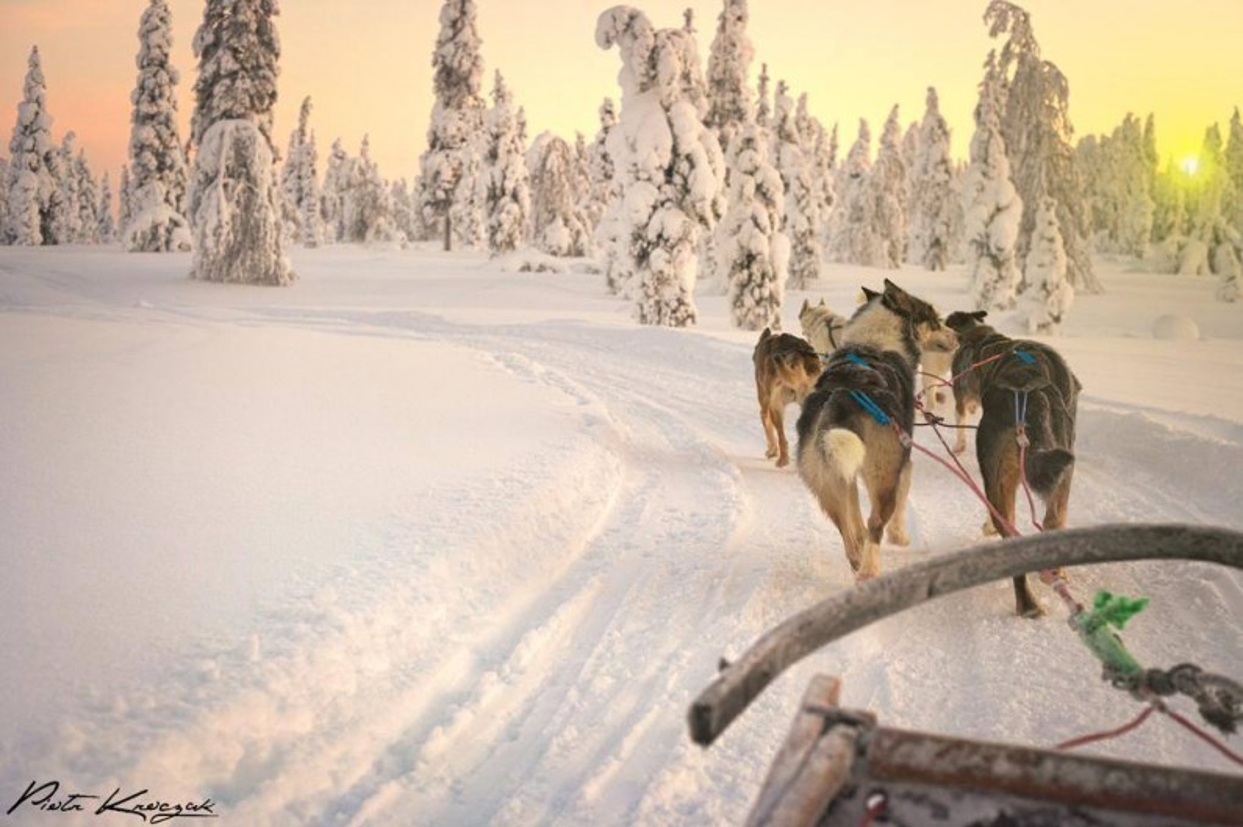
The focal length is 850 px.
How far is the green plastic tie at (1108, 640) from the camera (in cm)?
221.5
